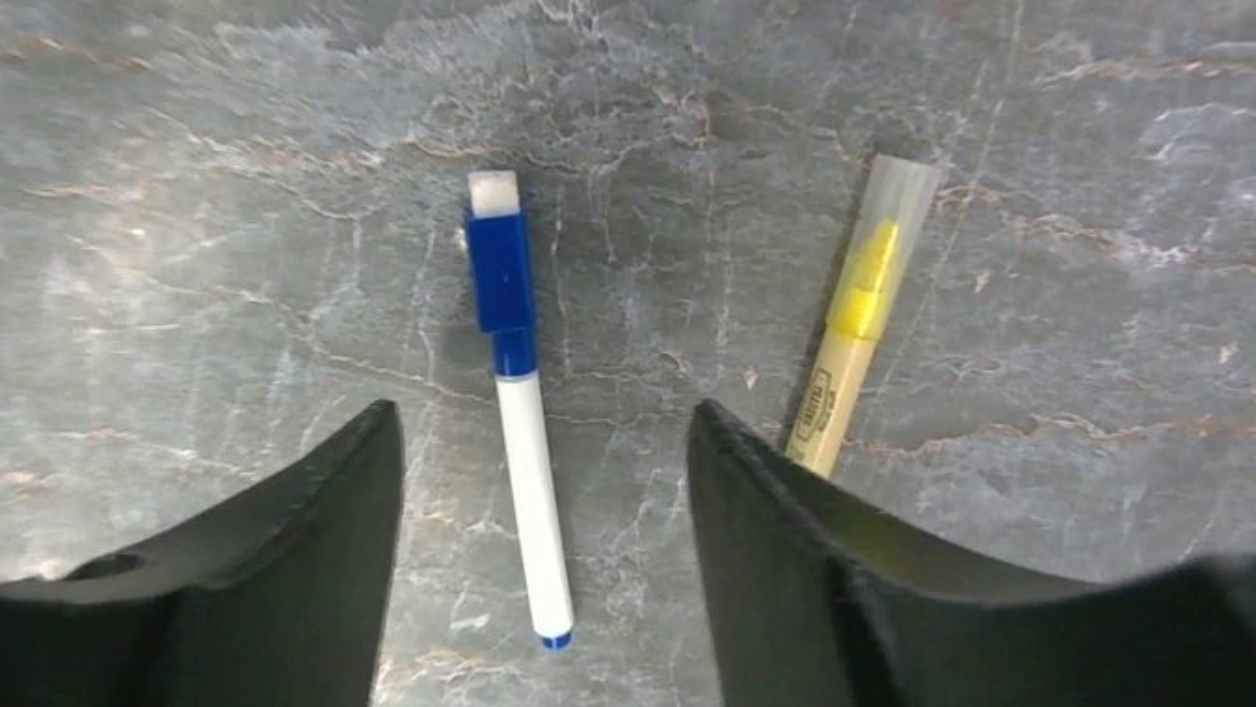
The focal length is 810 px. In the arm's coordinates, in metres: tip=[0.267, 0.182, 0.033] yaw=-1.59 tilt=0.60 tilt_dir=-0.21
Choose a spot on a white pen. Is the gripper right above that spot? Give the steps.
White pen: pixel (495, 222)
Going straight down, the gripper lands at: (533, 374)
Offset right in the image ≈ -0.007 m
Offset up in the image ≈ 0.033 m
Image right, in the arm's axes = (cos(yaw), sin(yaw)) = (cos(-1.59), sin(-1.59)) = (-0.019, -1.000)
Image up, in the arm's axes = (-sin(yaw), cos(yaw)) = (1.000, -0.019)
Move = offset right × image right + offset up × image up = -0.007 × (-0.019, -1.000) + 0.033 × (1.000, -0.019) = (0.033, 0.006) m
Target = tip + move = (0.267, 0.182) + (0.033, 0.006) = (0.300, 0.188) m
Distance to move = √(0.033² + 0.006²) = 0.034 m
Lined up (within 0.02 m)? 0.034 ≥ 0.02, so no
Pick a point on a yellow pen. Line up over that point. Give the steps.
Yellow pen: pixel (901, 188)
Going straight down, the gripper lands at: (533, 374)
Offset right in the image ≈ 0.077 m
Offset up in the image ≈ 0.038 m
Image right, in the arm's axes = (cos(yaw), sin(yaw)) = (cos(-1.59), sin(-1.59)) = (-0.019, -1.000)
Image up, in the arm's axes = (-sin(yaw), cos(yaw)) = (1.000, -0.019)
Move = offset right × image right + offset up × image up = 0.077 × (-0.019, -1.000) + 0.038 × (1.000, -0.019) = (0.037, -0.078) m
Target = tip + move = (0.267, 0.182) + (0.037, -0.078) = (0.304, 0.104) m
Distance to move = √(0.037² + (-0.078)²) = 0.086 m
Lined up before moving (within 0.02 m)? 0.086 ≥ 0.02, so no
